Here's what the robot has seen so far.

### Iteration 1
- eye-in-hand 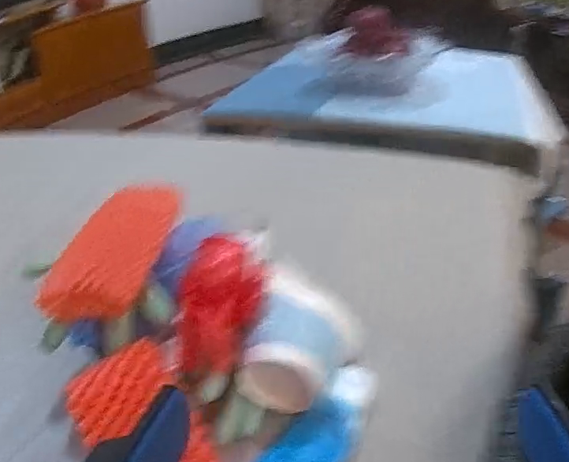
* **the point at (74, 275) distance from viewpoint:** 275 mm.
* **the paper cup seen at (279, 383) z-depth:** 276 mm.
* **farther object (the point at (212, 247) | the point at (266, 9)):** The point at (266, 9).
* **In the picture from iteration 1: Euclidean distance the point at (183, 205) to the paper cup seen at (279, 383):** 332 mm.

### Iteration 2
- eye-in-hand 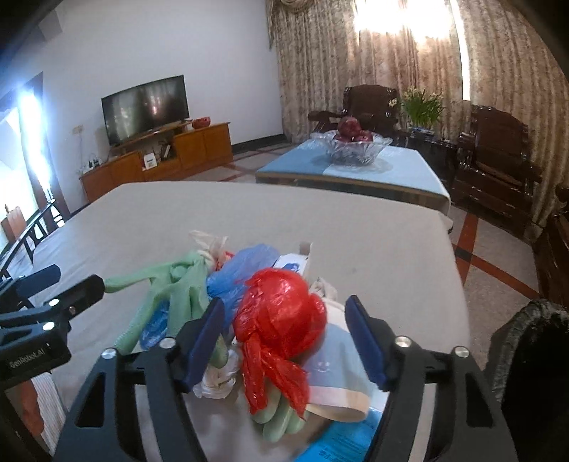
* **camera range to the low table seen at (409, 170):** 597 mm.
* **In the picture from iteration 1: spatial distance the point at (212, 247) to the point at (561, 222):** 1357 mm.
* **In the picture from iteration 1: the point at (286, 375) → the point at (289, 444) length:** 48 mm.
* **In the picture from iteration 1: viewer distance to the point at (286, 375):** 272 mm.
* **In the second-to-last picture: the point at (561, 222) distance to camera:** 1319 mm.
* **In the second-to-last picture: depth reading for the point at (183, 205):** 563 mm.
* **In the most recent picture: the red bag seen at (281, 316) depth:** 117 mm.
